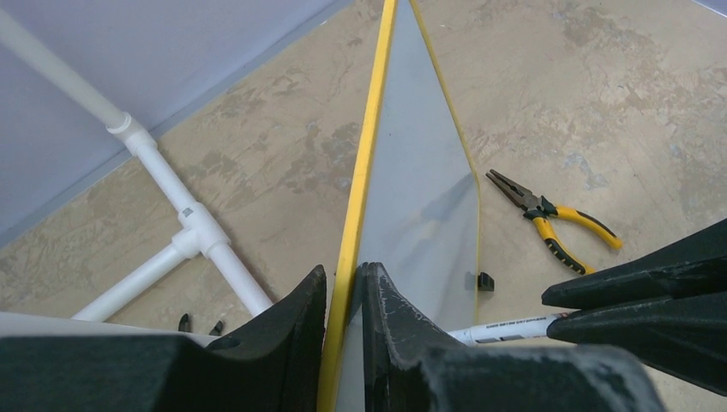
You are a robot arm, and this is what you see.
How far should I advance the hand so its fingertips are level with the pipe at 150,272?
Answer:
143 mm
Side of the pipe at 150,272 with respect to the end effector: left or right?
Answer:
left
